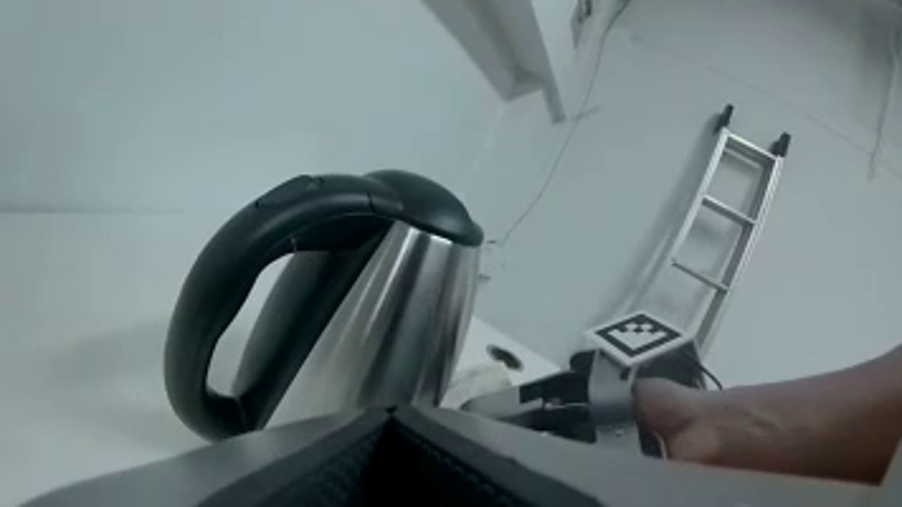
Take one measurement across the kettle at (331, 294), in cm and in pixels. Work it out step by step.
Physical size ≈ 16.8 cm
Endpoints: (171, 323), (475, 270)
Size in pixels = √((475 − 171)² + (323 − 270)²) = 309 px
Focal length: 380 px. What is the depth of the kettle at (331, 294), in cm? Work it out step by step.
Depth = focal length × physical size ÷ size in pixels = 380 × 16.8 ÷ 309 = 20.7 cm
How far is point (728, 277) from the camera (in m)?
1.57
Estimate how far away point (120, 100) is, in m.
0.39
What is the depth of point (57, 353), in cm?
23.0
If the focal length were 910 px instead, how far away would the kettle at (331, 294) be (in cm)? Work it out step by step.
Depth = focal length × physical size ÷ size in pixels = 910 × 16.8 ÷ 309 = 49.5 cm
